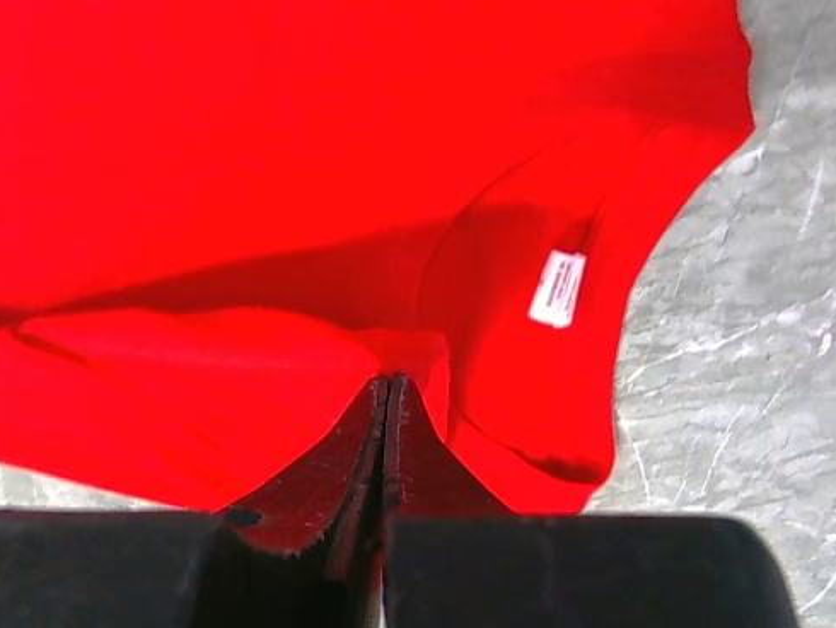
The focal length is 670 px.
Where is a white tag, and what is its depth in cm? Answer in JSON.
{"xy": [562, 279], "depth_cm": 23.2}
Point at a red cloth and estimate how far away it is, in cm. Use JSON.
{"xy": [205, 164], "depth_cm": 24.4}
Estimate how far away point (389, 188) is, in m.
0.24
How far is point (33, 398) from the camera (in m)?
0.29
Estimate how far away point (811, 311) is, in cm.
25.2
